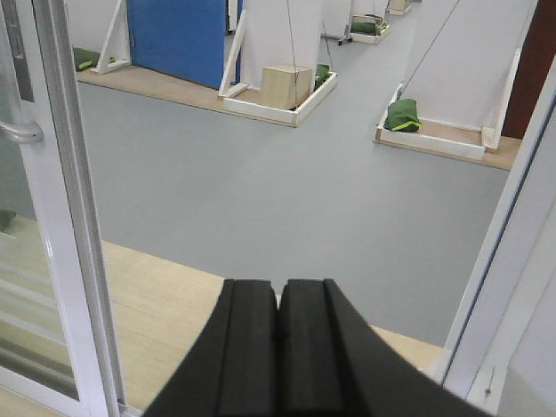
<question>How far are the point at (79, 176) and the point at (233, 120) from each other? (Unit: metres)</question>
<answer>2.16 m.</answer>
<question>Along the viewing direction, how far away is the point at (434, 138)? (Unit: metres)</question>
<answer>2.58 m.</answer>
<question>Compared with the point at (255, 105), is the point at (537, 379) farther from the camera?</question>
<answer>No.</answer>
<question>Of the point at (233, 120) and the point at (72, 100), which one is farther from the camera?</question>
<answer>The point at (233, 120).</answer>
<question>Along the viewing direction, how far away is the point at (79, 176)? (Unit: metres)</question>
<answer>0.71 m.</answer>
